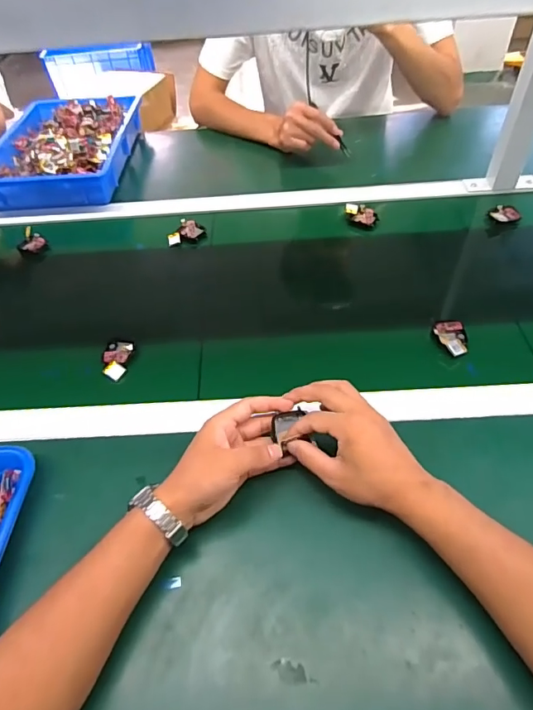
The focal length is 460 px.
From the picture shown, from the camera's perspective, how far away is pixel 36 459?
0.474 meters

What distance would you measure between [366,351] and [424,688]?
0.373 m

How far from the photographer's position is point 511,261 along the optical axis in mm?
1081

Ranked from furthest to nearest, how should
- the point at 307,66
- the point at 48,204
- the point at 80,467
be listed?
the point at 307,66, the point at 48,204, the point at 80,467

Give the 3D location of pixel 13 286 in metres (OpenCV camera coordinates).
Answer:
(-0.667, -0.180, 1.214)

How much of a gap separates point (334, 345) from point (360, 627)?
1.138 ft

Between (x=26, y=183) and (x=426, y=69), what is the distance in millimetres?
740

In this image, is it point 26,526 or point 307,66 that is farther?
point 307,66

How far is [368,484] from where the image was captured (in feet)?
1.302

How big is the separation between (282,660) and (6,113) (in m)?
1.134

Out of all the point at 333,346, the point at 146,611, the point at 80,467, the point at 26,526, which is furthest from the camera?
the point at 333,346

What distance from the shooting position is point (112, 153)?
31.99 inches

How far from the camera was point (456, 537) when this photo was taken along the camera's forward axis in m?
0.367

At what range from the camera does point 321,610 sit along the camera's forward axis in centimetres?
38.8

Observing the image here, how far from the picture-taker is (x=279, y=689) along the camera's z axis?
14.26 inches

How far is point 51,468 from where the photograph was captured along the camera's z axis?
0.476 meters

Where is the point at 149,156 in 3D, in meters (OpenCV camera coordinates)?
(-0.249, -0.422, 0.979)

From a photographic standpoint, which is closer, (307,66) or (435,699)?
(435,699)

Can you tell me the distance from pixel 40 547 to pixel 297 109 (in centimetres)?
75.7

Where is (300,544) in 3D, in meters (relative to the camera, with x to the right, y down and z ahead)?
(0.031, 0.173, 0.421)

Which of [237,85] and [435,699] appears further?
[237,85]

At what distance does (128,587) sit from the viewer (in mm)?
369

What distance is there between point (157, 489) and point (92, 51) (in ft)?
8.489
